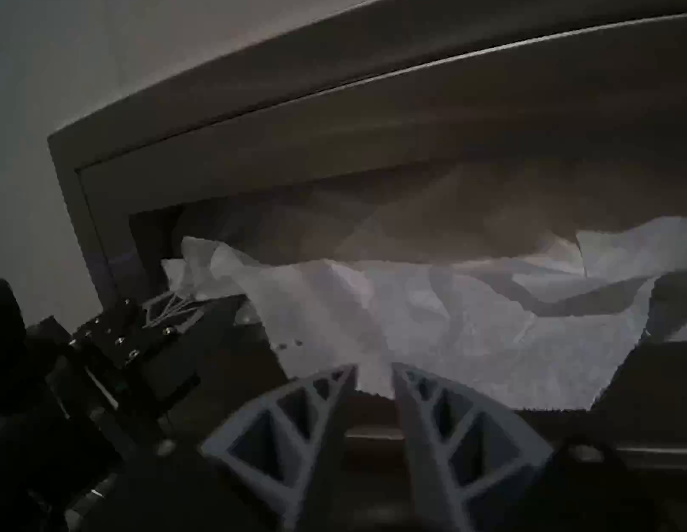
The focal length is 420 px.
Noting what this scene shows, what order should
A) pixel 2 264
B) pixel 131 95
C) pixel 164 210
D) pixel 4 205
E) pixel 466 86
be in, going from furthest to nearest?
pixel 2 264
pixel 4 205
pixel 164 210
pixel 131 95
pixel 466 86

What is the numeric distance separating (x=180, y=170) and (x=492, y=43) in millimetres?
152

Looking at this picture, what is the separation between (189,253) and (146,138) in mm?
64

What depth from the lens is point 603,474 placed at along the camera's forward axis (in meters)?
0.066

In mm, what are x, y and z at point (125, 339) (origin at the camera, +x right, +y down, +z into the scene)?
(-104, 35, 196)

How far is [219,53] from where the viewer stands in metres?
0.178

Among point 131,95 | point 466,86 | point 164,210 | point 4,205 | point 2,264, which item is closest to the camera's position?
point 466,86

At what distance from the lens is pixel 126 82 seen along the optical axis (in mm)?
208

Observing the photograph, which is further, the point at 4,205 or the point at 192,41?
the point at 4,205

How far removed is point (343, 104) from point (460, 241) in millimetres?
75

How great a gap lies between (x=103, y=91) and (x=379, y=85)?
0.165 metres

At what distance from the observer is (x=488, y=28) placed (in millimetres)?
124

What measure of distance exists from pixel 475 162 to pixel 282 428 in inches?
4.95

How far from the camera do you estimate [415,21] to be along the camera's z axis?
133 millimetres

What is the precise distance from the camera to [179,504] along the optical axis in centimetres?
6.6

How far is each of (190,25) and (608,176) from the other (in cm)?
19.1

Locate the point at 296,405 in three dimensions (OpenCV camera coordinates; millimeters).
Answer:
(-12, 34, 101)

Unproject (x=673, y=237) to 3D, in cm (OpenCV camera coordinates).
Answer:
(12.1, -1.0, 13.4)

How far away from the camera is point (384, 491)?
244 mm

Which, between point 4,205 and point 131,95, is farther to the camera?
point 4,205

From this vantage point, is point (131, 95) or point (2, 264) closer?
point (131, 95)

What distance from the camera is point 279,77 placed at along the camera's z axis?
0.533 feet

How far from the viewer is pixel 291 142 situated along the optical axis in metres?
0.170
